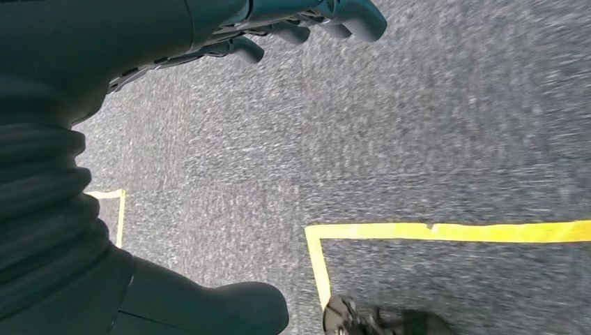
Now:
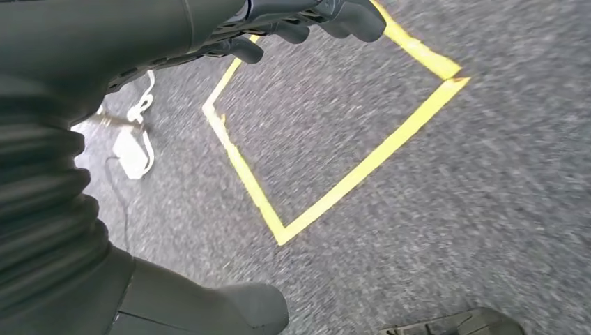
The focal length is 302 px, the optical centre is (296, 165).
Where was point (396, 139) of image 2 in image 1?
hidden
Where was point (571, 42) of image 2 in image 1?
out of view
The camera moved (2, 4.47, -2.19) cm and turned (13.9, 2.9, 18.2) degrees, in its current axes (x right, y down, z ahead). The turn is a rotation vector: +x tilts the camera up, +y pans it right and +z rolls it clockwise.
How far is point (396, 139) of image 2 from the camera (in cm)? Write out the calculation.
Same point in image 1: hidden, so can't triangulate
Depth by eye: about 47.1 cm
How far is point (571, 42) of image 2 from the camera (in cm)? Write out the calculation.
Same point in image 1: out of view, so can't triangulate
Depth by eye: about 38.0 cm
